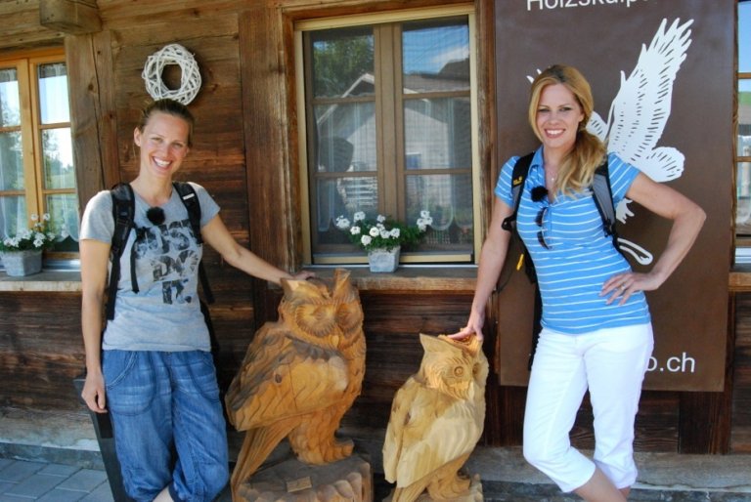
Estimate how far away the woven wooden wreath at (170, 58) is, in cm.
285.5
